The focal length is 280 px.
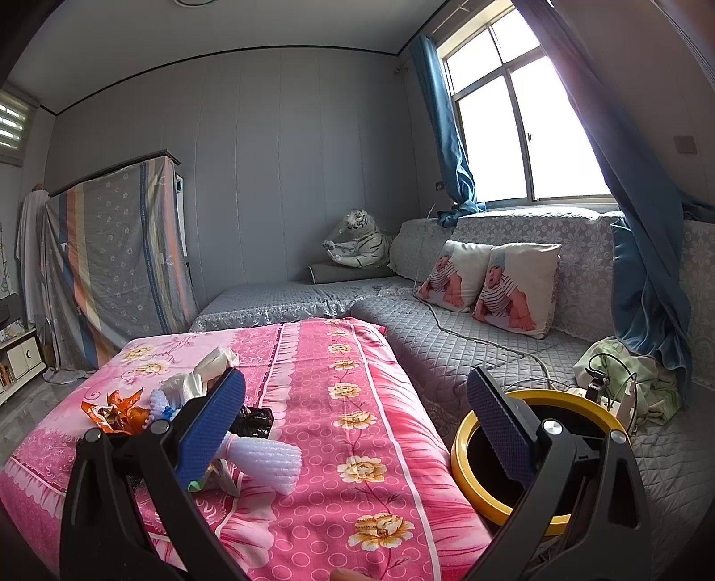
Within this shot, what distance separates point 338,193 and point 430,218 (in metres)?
0.891

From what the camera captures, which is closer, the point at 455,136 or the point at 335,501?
the point at 335,501

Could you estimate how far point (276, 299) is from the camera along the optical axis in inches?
68.74

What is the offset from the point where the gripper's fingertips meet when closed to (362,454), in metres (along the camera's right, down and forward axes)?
(0.005, 0.144, 0.135)

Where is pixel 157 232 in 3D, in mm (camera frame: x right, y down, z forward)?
(-1463, -425, 1584)

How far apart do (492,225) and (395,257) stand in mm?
1078

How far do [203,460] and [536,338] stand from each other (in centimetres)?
104.7

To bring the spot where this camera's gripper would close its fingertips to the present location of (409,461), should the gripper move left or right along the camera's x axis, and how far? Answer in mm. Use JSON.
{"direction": "right", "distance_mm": 55}

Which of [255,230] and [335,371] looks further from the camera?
[255,230]

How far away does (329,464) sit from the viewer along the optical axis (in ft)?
0.831

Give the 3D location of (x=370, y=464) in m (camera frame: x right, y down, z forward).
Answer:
(0.014, 0.183, 0.247)

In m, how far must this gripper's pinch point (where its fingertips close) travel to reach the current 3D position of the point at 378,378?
0.344

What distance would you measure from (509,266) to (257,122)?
95.02 inches

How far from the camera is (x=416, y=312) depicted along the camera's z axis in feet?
4.153

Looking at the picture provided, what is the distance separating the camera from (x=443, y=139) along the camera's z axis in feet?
5.855

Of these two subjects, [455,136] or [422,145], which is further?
[422,145]

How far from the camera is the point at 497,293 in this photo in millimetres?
1027

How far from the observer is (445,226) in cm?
176.8

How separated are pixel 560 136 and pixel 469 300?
4.081 ft

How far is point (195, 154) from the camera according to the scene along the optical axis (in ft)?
6.520

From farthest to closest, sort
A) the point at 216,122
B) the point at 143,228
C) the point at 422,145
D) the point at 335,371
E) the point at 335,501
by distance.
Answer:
1. the point at 422,145
2. the point at 216,122
3. the point at 143,228
4. the point at 335,371
5. the point at 335,501

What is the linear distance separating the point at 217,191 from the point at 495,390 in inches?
102.14

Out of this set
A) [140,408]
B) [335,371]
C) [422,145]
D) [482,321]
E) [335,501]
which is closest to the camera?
[335,501]

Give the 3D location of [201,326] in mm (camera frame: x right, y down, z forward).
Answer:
(-885, 203, 1377)

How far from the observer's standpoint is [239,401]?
10.2cm

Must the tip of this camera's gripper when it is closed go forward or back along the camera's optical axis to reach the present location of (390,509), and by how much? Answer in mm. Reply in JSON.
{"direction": "forward", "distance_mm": 59}

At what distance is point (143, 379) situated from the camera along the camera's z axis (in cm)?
43.0
